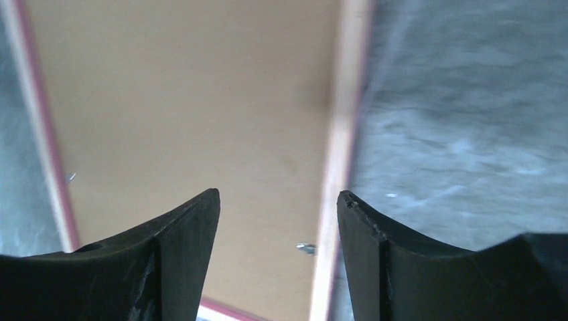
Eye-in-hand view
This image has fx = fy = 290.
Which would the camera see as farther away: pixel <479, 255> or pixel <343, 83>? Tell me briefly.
Pixel <343, 83> is more distant.
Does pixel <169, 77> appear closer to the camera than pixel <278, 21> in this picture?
No.
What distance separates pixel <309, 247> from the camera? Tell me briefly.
About 25.8 cm from the camera.
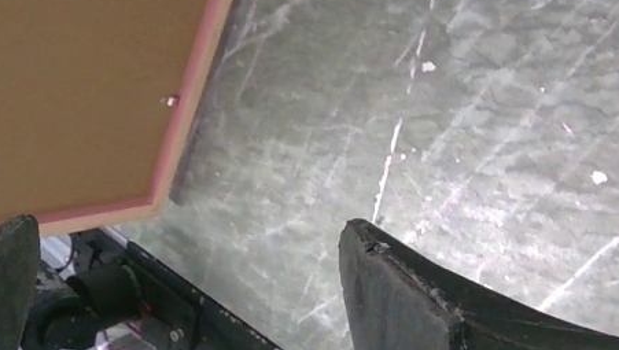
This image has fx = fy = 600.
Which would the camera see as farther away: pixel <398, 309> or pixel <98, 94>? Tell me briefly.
Pixel <98, 94> is more distant.
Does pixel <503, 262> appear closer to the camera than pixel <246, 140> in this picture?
Yes.
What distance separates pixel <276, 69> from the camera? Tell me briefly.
About 45.6 cm from the camera.
